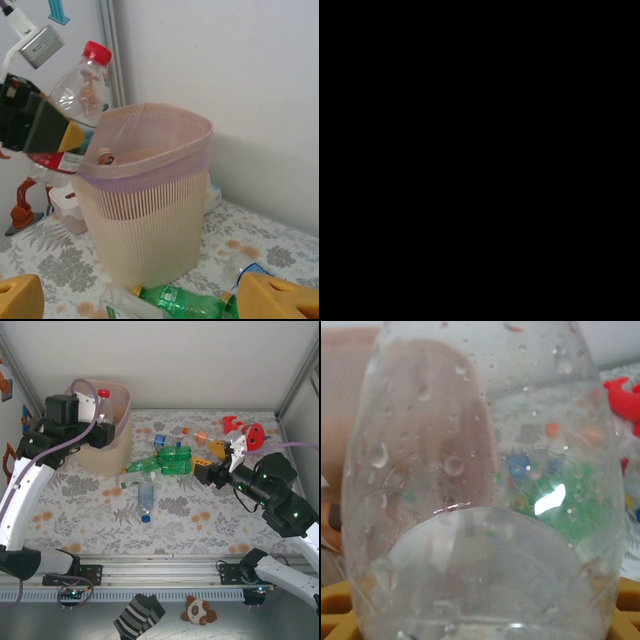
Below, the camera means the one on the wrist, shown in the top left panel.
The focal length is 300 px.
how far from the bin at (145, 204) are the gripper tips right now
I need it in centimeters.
Around 36.5 cm.

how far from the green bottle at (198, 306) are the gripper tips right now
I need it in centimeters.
Around 44.5 cm.

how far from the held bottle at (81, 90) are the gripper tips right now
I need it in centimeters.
Around 28.4 cm.

